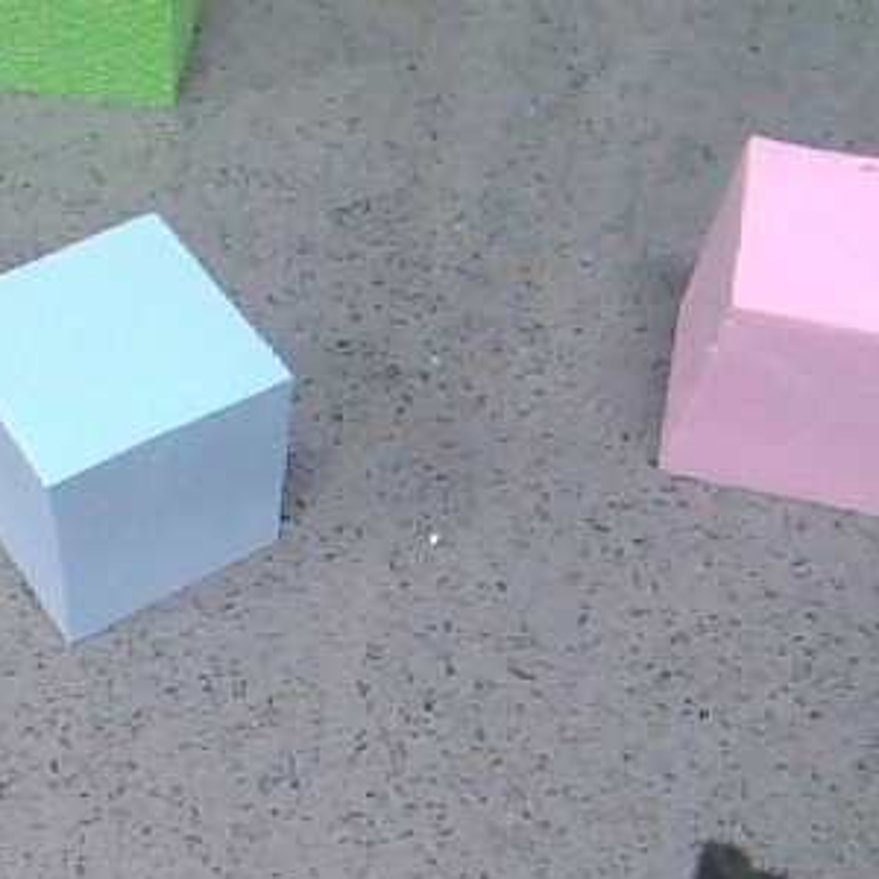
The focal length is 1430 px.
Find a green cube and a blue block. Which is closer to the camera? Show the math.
Green cube: at (118, 51), depth ≈ 42.9 cm
Blue block: at (118, 408), depth ≈ 30.1 cm
Comparison: 30.1 < 42.9
Closer to the camera: blue block
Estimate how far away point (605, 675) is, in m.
0.34
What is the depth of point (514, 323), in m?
0.40
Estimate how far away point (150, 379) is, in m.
0.30
